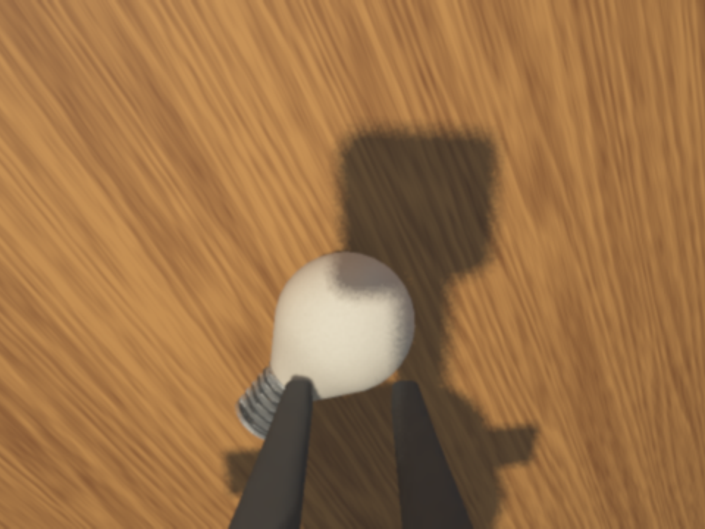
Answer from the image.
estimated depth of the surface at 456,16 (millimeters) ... 146
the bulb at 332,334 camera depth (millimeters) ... 135
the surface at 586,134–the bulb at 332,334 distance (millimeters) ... 102
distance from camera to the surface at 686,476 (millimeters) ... 258
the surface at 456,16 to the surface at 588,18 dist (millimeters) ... 40
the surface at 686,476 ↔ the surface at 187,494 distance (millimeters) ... 225
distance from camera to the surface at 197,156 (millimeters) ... 145
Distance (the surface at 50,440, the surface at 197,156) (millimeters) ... 99
